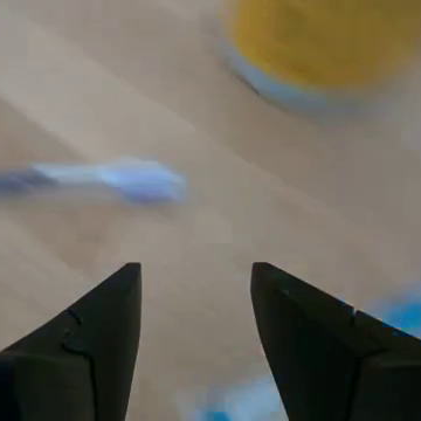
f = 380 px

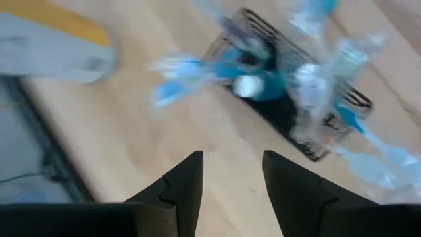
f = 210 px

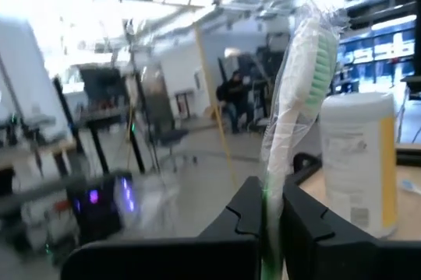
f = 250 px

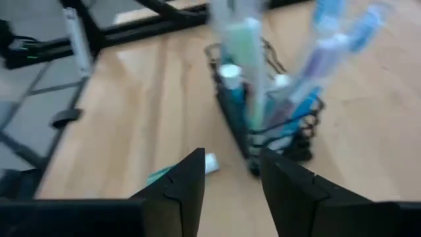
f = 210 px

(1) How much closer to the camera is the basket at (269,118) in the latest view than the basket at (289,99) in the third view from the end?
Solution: 0.093 m
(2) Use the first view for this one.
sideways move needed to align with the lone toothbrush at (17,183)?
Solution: left by 0.086 m
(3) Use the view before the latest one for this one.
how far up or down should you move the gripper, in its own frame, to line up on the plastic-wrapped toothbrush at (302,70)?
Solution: up by 0.048 m
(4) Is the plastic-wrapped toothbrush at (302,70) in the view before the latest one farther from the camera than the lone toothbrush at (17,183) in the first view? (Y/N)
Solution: N
